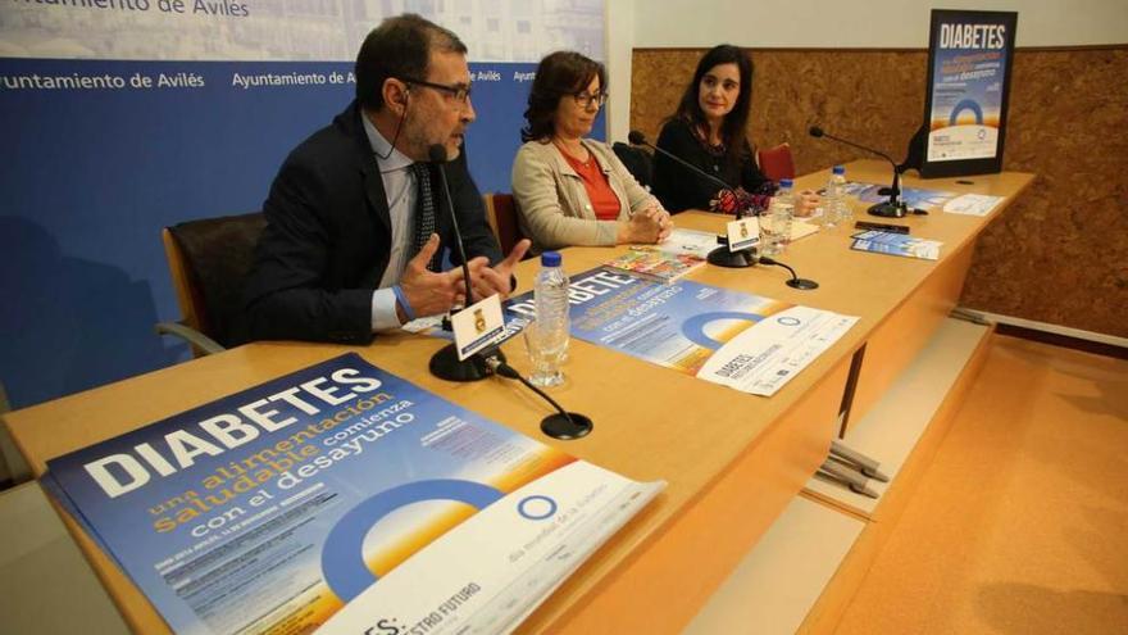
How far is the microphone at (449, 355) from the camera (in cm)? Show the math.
Edge pixels: (445, 149), (443, 380)
True size across the line of sight ~ 37.8 cm
Size in pixels = sqrt((445 - 443)**2 + (380 - 149)**2) = 231 px
Focal length ~ 640 px
Distance from the camera = focal length * true size / size in pixels = 640 * 37.8 / 231 = 104.7 cm
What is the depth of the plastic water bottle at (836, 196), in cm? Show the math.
Edge pixels: (834, 166), (838, 225)
True size across the line of sight ~ 20.5 cm
Size in pixels = sqrt((838 - 834)**2 + (225 - 166)**2) = 59 px
Distance from the camera = focal length * true size / size in pixels = 640 * 20.5 / 59 = 222.4 cm
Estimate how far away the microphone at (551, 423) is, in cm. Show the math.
Edge pixels: (485, 360), (591, 432)
True size across the line of sight ~ 18.0 cm
Size in pixels = sqrt((591 - 485)**2 + (432 - 360)**2) = 128 px
Distance from the camera = focal length * true size / size in pixels = 640 * 18.0 / 128 = 90.0 cm
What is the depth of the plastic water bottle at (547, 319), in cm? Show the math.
Edge pixels: (548, 251), (548, 387)
True size across the line of sight ~ 23.5 cm
Size in pixels = 387 - 251 = 136 px
Distance from the camera = focal length * true size / size in pixels = 640 * 23.5 / 136 = 110.6 cm
